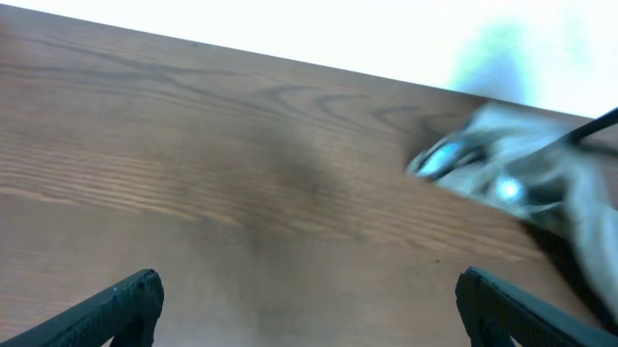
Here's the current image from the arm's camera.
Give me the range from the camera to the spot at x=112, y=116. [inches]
It's 19.3 in away.
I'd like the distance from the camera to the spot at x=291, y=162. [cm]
It's about 50.6 cm away.
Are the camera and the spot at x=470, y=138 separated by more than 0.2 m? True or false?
True
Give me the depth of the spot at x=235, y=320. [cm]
Around 38.2 cm.
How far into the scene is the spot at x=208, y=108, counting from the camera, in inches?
20.8 in.
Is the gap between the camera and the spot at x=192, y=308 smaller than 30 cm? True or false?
False
